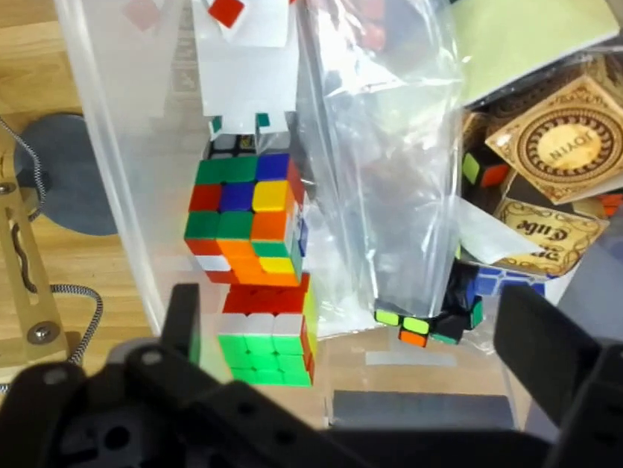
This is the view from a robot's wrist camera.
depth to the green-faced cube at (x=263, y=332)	34.5 cm
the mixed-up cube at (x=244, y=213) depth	28.7 cm
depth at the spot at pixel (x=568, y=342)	13.4 cm
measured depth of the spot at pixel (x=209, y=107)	29.3 cm
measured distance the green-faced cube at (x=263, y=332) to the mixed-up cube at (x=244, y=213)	9.3 cm
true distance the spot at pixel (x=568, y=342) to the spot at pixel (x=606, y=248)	31.2 cm
